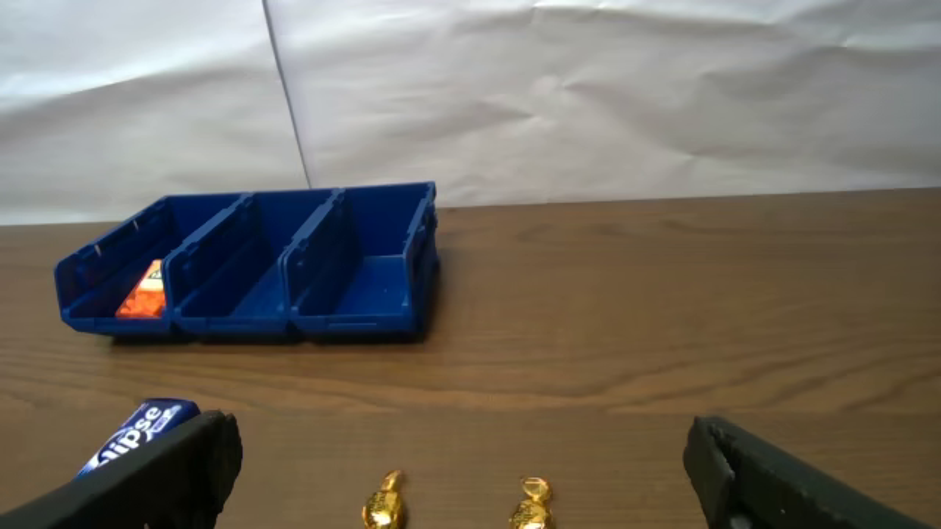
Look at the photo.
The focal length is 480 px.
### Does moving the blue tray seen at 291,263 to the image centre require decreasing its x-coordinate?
No.

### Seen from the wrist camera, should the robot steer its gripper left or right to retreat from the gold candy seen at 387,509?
Right.

